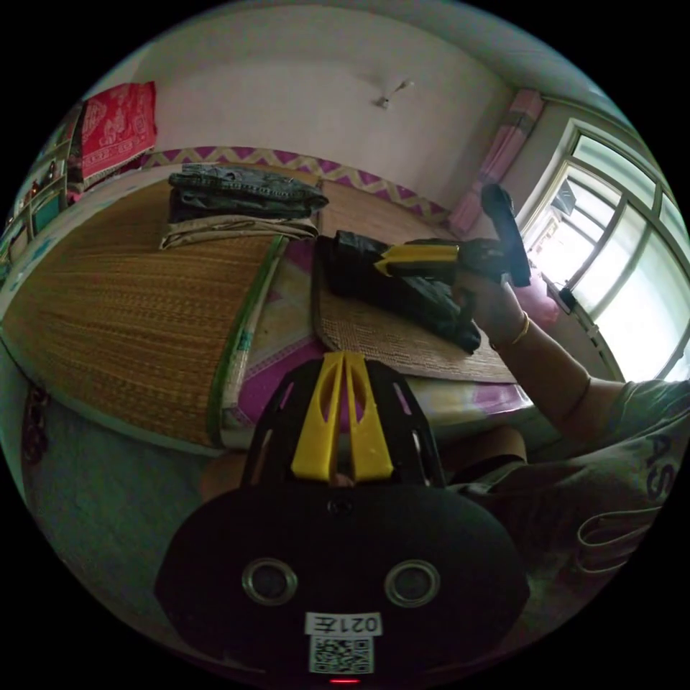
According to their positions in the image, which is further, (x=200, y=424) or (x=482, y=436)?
(x=482, y=436)

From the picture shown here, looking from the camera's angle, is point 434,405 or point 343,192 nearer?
point 434,405

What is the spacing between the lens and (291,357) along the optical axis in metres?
0.275

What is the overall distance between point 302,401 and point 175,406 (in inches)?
7.41

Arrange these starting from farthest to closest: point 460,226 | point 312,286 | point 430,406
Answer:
point 460,226, point 312,286, point 430,406

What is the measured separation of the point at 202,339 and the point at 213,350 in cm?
2.4

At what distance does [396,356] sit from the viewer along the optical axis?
0.331 m

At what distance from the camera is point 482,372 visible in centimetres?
40.8

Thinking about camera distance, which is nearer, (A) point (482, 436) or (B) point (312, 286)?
(B) point (312, 286)

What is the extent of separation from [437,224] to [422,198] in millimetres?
318

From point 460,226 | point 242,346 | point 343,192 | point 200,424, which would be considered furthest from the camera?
point 460,226

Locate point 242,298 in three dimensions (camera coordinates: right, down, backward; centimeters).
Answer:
(-16.0, -7.8, -27.6)

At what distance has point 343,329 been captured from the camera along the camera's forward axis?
1.064ft

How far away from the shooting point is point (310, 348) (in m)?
0.294

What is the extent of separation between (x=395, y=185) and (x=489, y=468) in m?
2.244

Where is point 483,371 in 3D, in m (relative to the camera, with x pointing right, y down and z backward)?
(0.312, 0.049, -0.411)

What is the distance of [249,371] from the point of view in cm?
23.9

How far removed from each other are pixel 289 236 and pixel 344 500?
545 mm

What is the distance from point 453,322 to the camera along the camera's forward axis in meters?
0.400

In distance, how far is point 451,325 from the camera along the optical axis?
1.322 ft

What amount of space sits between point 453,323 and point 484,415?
0.203 metres

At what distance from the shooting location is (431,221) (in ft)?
5.783

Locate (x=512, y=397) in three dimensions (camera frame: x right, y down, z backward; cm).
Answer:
(42.2, 11.9, -41.5)
